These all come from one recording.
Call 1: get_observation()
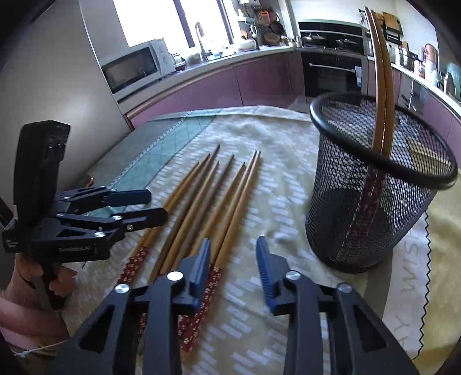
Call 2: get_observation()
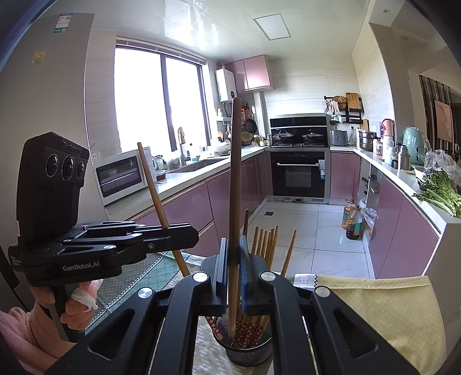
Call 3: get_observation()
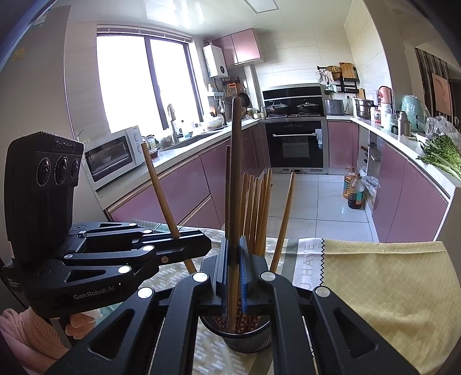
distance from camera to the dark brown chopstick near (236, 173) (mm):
99
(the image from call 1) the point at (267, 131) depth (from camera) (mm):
237
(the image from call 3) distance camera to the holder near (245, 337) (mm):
122
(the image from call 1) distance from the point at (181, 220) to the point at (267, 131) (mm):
169
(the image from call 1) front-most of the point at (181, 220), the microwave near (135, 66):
point at (181, 220)
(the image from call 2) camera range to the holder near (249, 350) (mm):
151
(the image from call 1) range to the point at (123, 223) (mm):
123
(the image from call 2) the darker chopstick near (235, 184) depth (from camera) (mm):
94
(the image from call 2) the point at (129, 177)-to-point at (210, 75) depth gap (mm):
1153
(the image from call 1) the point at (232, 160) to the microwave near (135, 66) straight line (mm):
843
